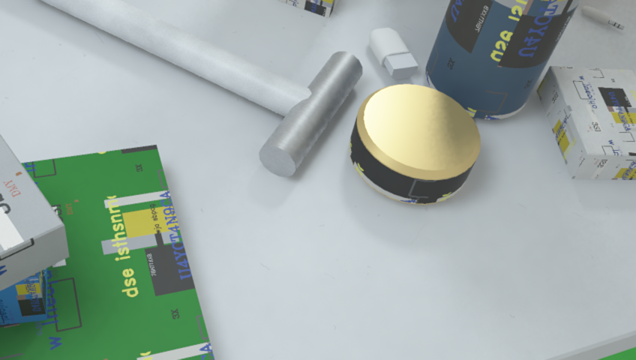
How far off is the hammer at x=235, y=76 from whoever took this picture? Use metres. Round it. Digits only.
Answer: 0.53
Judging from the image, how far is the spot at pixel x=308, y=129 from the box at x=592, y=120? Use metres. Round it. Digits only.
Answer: 0.21
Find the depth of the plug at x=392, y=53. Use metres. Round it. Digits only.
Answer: 0.58
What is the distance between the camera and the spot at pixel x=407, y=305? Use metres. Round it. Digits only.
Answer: 0.46
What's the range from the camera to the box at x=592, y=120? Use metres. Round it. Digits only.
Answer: 0.55
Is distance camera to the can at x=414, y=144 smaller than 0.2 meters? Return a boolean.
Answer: False
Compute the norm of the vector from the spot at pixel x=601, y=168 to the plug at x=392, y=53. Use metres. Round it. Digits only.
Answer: 0.17
